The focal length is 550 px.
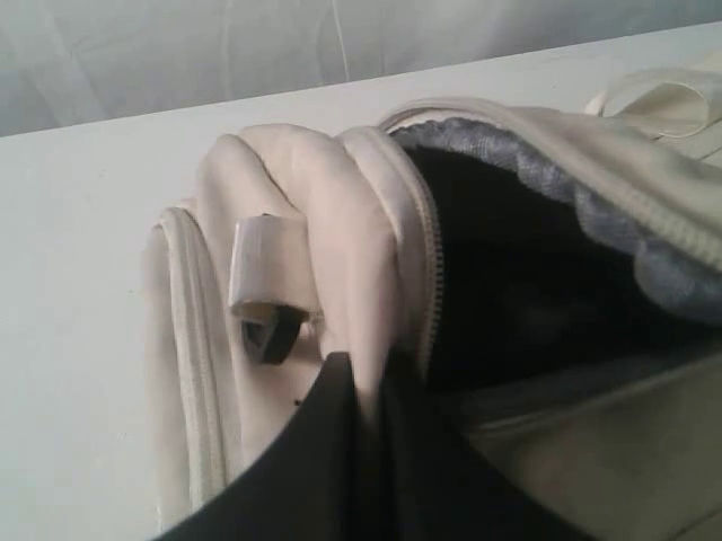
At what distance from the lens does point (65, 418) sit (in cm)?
36.4

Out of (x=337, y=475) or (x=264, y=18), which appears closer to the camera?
(x=337, y=475)

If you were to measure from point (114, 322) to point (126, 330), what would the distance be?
0.015 meters

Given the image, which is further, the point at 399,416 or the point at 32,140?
the point at 32,140

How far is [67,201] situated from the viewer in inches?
21.55

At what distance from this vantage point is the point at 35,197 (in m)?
0.557

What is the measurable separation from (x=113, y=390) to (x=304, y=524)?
35.9 cm

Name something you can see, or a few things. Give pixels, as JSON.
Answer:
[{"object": "zipper", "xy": [430, 259]}, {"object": "duffel bag", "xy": [293, 204]}]

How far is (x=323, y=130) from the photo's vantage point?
59.9 centimetres

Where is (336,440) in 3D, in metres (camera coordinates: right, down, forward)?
(-0.003, 0.028, 0.081)

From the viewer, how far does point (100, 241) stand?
1.627 feet

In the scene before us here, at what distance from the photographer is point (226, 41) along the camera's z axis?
671mm

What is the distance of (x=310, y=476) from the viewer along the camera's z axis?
0.072m

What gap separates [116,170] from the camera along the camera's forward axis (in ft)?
1.904

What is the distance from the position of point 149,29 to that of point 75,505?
522 mm

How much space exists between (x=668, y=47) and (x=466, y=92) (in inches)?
9.81

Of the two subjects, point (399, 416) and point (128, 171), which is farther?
point (128, 171)

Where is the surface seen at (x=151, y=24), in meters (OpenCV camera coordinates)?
(-0.238, -0.255, 0.644)
